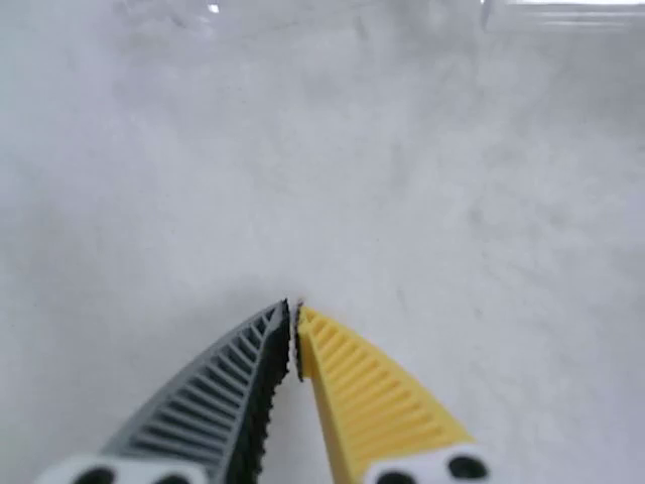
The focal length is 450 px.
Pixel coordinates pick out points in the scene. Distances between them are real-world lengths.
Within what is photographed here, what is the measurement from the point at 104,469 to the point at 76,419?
0.102 m

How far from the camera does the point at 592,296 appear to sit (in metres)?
0.137

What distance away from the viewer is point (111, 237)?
165mm

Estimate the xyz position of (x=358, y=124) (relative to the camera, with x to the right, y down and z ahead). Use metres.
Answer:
(0.012, -0.041, 0.156)

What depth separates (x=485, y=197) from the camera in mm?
146

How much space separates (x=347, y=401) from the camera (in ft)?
0.314

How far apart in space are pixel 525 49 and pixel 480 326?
90 millimetres

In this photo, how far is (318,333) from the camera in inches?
4.81

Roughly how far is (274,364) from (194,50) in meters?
0.118

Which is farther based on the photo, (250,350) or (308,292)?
(308,292)

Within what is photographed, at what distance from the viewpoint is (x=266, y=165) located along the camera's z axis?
0.159 metres

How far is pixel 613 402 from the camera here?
0.133m

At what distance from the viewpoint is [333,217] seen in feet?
0.503

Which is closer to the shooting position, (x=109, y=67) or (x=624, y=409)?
(x=624, y=409)

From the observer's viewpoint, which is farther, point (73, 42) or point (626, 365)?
point (73, 42)

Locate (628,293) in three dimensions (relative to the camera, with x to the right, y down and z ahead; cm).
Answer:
(9.1, 1.5, 13.6)

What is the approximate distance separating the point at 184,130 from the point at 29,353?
0.316ft

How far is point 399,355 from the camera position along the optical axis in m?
0.145

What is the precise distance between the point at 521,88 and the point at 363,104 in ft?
0.168

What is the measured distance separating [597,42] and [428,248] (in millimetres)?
85

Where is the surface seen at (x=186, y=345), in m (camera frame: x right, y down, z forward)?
(-0.047, 0.034, 0.155)
